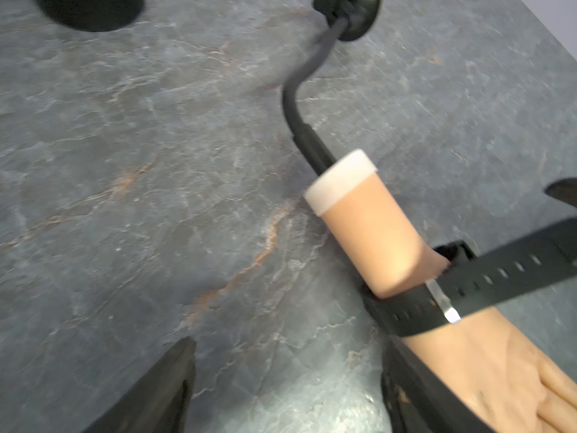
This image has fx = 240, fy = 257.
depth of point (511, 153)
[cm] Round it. 29 cm
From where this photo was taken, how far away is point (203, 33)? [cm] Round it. 24 cm
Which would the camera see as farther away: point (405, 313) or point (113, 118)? point (113, 118)
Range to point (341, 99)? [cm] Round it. 25 cm
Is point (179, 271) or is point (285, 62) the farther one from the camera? point (285, 62)
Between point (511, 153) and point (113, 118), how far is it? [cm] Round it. 41 cm
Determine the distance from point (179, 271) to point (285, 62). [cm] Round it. 22 cm
